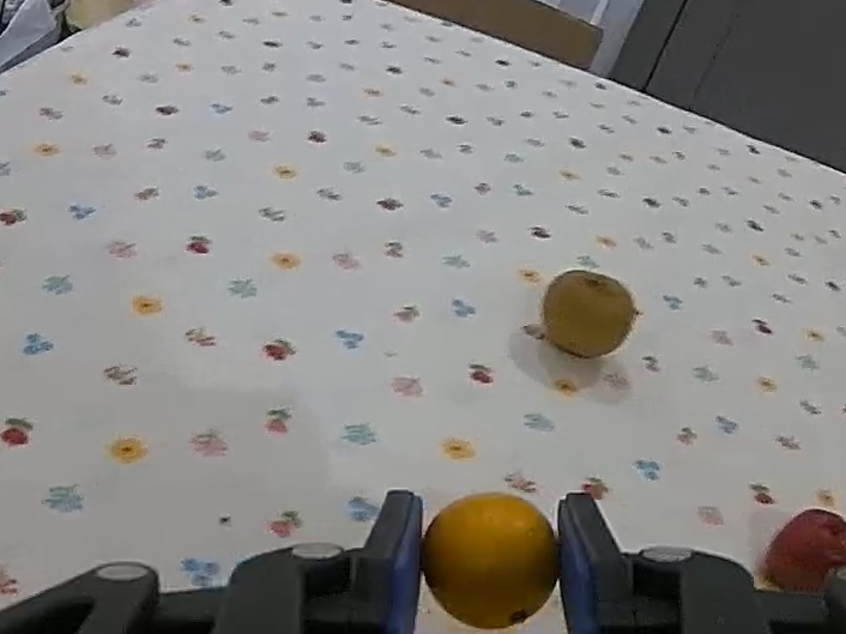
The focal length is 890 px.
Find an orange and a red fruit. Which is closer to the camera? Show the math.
Orange: pixel (488, 543), depth ≈ 13.1 cm
Red fruit: pixel (814, 543), depth ≈ 21.5 cm
Compare the depths: 13.1 < 21.5
Closer: orange
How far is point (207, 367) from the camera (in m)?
0.21
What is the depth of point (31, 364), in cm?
19.3
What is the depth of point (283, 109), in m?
0.33
